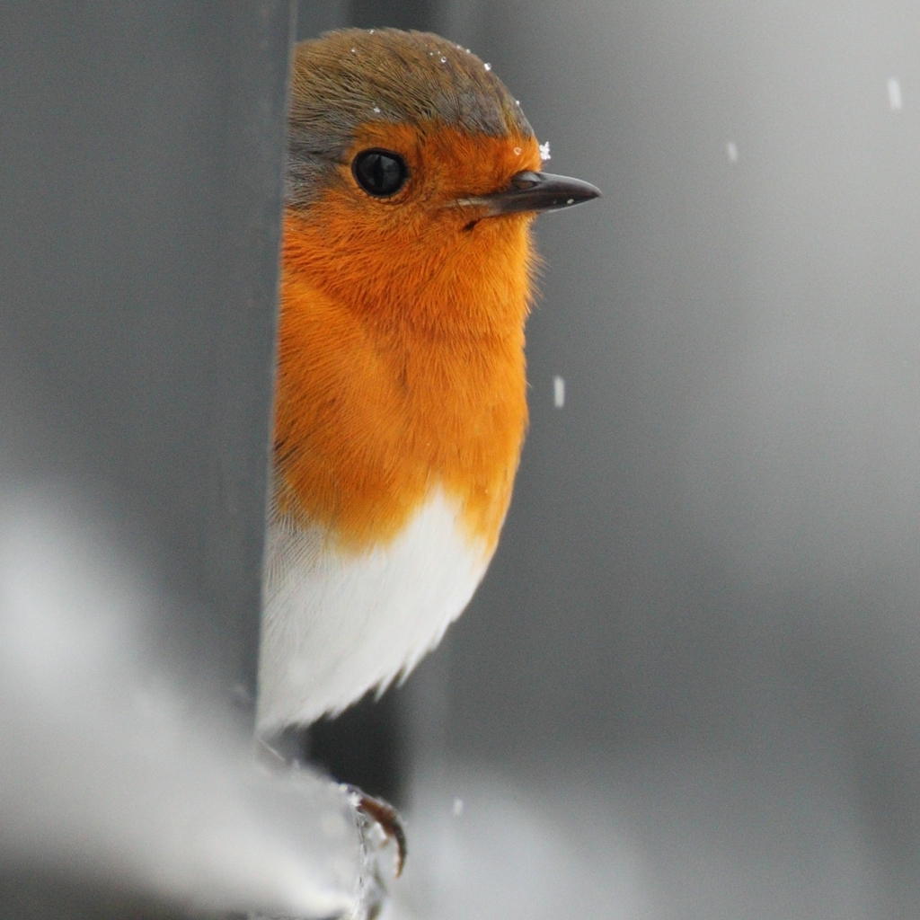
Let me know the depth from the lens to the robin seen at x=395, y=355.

26.4 centimeters.

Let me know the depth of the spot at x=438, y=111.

27.0 centimeters.

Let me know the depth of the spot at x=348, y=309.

26.4 centimeters.

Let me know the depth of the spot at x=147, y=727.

16.9 centimeters.

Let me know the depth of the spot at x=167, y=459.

17.0 centimeters.

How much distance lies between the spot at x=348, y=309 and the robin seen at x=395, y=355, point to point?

0.9 centimeters.

